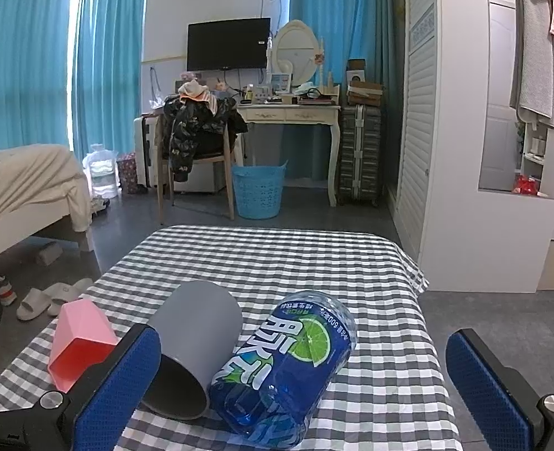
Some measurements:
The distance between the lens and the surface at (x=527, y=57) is 87.0 cm.
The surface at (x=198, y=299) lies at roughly 25.9 cm from the camera.
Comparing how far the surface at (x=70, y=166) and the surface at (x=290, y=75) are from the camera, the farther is the surface at (x=290, y=75).
